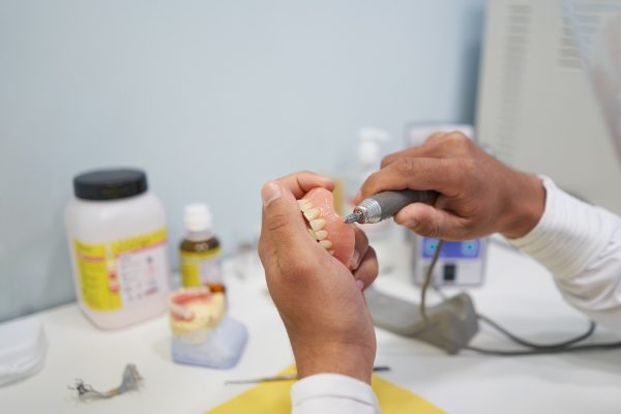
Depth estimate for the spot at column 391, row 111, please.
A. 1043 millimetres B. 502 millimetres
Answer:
A.
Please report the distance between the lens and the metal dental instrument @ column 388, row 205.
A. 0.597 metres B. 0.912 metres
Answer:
A.
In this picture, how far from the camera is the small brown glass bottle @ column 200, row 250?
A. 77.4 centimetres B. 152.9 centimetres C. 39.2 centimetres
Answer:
A.
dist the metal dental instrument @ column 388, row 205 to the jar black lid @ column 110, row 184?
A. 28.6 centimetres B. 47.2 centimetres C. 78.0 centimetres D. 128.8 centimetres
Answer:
A.
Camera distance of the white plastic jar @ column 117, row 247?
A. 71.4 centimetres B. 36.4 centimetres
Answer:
A.
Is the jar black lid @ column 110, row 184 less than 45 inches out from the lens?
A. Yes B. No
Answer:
A.
